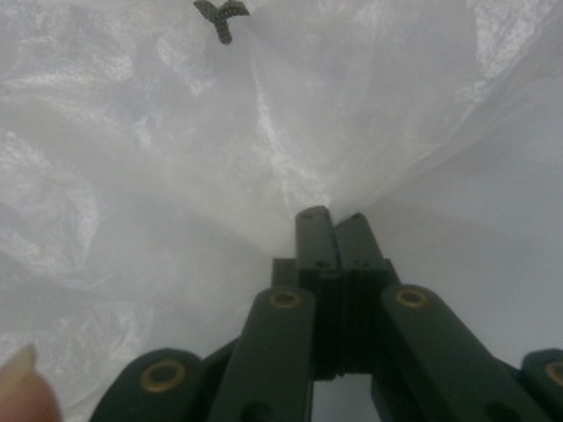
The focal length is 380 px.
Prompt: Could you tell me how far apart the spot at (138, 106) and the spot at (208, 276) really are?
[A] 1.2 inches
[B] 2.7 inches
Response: B

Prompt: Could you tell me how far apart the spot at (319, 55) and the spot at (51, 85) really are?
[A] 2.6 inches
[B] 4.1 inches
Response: B

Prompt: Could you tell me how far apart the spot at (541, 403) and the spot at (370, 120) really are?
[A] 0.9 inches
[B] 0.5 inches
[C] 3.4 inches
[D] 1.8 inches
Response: C

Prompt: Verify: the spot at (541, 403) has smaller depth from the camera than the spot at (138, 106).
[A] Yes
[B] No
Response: A

